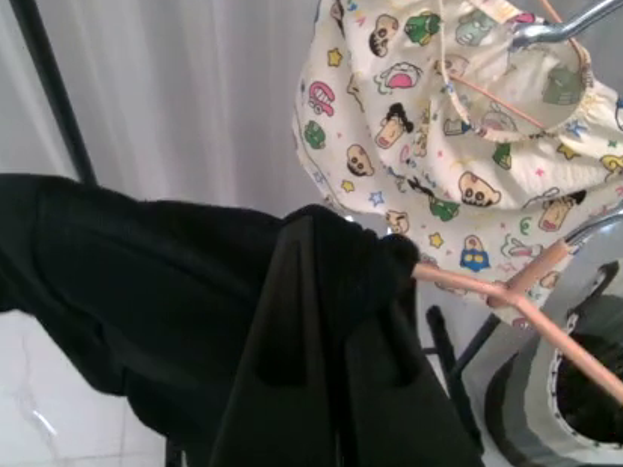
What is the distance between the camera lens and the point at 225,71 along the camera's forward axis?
1.155 metres

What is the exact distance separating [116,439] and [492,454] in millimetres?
894

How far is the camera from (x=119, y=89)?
46.27 inches

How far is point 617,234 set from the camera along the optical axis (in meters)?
1.630

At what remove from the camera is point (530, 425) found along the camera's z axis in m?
0.942

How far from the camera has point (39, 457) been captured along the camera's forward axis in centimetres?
106.5

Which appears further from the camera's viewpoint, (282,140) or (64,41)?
(282,140)

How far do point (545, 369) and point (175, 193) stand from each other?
1.080 meters

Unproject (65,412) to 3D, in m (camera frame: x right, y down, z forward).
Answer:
(-0.598, 0.436, 1.132)

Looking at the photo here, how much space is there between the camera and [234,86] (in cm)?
119.7

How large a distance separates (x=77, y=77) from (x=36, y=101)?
0.122m

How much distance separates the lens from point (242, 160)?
4.632 feet

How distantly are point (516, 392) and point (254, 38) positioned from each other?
0.946 metres

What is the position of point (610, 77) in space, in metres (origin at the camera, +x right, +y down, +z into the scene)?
(0.789, -0.414, 1.365)

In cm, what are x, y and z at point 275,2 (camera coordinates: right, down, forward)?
(-7.8, -48.8, 104.0)

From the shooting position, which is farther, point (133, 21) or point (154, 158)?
point (154, 158)

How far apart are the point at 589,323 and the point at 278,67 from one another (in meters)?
0.949

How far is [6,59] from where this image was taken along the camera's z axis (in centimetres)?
104.2

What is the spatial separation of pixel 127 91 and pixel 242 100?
283mm

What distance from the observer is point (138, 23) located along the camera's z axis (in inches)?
41.04
